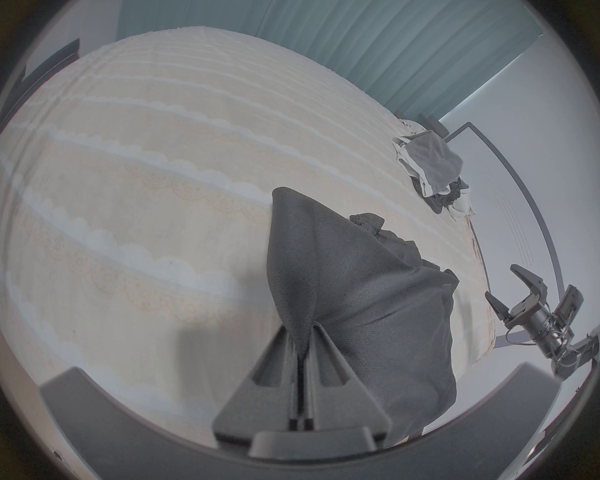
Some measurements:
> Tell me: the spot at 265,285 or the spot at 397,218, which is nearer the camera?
the spot at 265,285
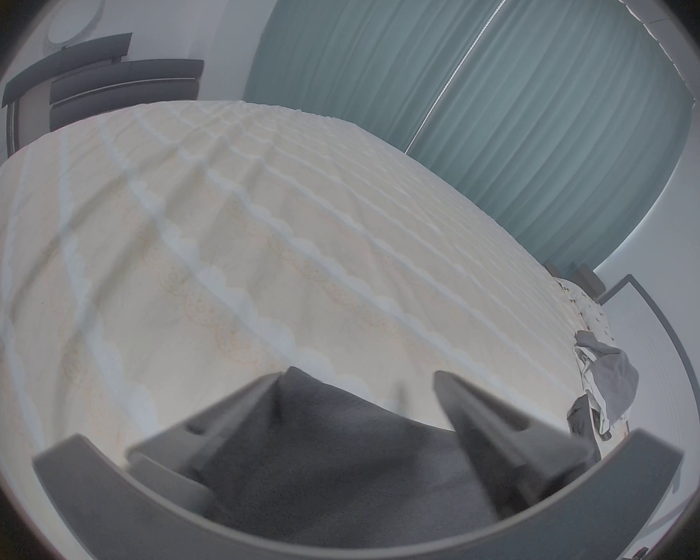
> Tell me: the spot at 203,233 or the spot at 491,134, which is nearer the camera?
the spot at 203,233
